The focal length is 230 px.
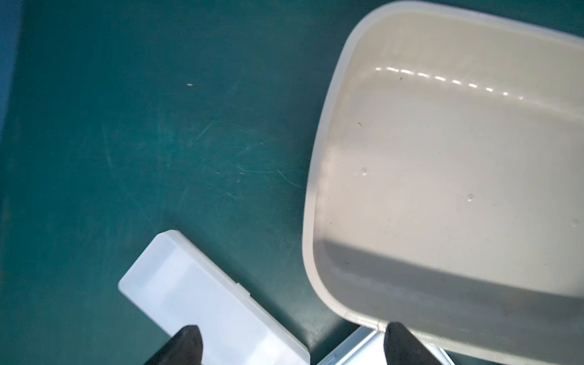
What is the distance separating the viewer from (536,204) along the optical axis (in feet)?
0.766

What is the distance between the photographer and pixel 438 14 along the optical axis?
0.620ft

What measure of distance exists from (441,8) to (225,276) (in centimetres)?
29.7

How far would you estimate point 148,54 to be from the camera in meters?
0.248

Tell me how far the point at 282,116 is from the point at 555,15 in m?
0.316

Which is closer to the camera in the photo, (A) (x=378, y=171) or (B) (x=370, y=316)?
(B) (x=370, y=316)

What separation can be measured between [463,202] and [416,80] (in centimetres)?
13.0

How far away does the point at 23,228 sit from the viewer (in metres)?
0.237

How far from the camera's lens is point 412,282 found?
9.18 inches

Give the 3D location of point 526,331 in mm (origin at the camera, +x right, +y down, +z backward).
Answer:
(226, 134, -212)

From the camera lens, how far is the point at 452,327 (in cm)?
20.2

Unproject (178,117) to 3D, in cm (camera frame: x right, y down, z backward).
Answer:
(-11.9, -6.4, -24.4)

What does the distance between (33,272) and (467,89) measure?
485mm

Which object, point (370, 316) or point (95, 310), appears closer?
point (370, 316)

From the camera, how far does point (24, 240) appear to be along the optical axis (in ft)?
0.776

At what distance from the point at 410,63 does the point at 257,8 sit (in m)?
0.172

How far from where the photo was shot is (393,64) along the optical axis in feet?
0.791

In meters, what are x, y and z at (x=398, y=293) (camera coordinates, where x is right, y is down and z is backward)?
(0.108, 0.106, -0.227)

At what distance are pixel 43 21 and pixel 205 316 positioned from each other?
33.7 cm

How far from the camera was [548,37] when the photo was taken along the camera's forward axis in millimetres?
189
